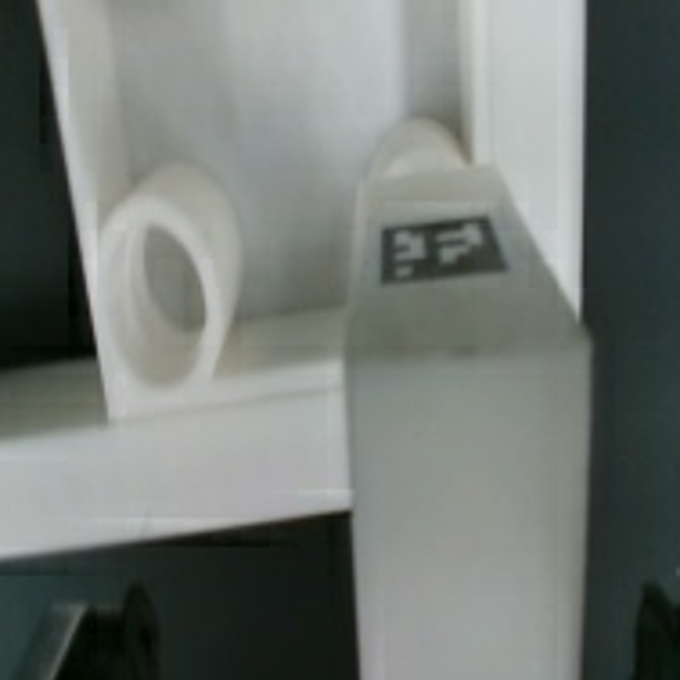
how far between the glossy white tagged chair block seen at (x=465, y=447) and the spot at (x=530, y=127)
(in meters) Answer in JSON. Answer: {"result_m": 0.076}
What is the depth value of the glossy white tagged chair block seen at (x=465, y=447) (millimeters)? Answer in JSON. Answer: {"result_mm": 73}
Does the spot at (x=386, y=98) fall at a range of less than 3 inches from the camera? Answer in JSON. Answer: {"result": false}
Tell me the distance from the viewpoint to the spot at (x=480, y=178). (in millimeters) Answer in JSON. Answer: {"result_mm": 127}
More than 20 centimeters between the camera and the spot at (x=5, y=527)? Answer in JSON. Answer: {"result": false}
